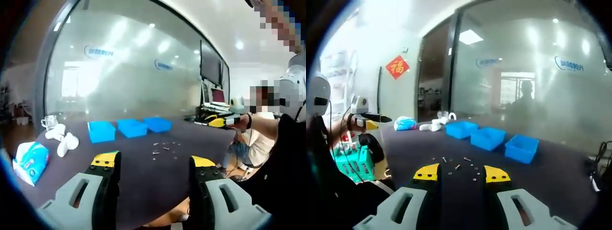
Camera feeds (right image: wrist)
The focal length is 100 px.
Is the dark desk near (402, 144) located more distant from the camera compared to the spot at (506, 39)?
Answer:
no
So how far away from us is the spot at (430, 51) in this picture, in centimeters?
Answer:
130.9 centimeters
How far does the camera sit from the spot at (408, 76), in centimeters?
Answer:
144.4 centimeters
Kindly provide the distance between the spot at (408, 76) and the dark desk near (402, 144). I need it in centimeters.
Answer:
152.0 centimeters
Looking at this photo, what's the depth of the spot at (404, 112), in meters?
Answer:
1.535 meters
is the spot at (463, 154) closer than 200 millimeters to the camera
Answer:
no
